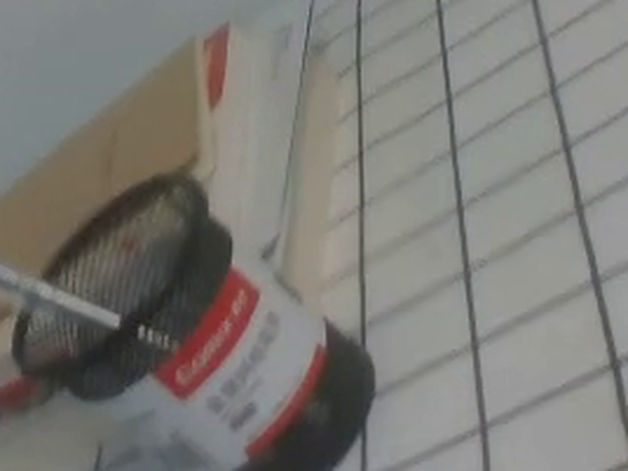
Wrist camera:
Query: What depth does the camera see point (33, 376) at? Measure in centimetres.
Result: approximately 44.7 cm
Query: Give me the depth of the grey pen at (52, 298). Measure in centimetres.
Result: approximately 43.1 cm
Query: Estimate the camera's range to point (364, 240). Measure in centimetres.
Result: approximately 52.6 cm
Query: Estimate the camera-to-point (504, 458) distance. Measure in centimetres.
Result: approximately 40.8 cm
